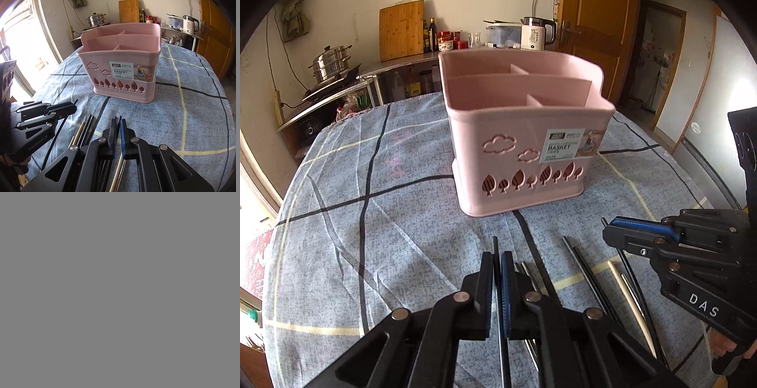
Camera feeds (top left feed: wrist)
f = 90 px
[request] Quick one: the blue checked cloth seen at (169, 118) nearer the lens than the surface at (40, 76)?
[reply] yes
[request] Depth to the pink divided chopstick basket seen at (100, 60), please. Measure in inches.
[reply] 5.5in
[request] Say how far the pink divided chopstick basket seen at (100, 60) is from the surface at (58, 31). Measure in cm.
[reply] 138.5cm
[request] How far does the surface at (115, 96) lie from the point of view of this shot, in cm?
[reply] 20.3cm
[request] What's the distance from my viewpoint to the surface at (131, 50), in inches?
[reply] 4.2in
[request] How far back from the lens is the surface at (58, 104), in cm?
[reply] 13.5cm
